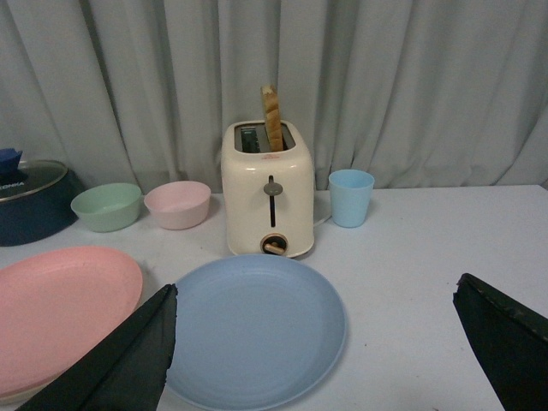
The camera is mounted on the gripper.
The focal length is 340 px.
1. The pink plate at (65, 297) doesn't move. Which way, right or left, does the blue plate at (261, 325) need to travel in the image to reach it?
Left
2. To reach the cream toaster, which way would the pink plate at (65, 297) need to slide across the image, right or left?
Right
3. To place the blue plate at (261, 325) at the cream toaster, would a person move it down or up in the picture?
Up
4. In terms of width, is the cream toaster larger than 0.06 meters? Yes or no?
Yes
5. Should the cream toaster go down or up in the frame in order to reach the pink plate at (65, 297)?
Down
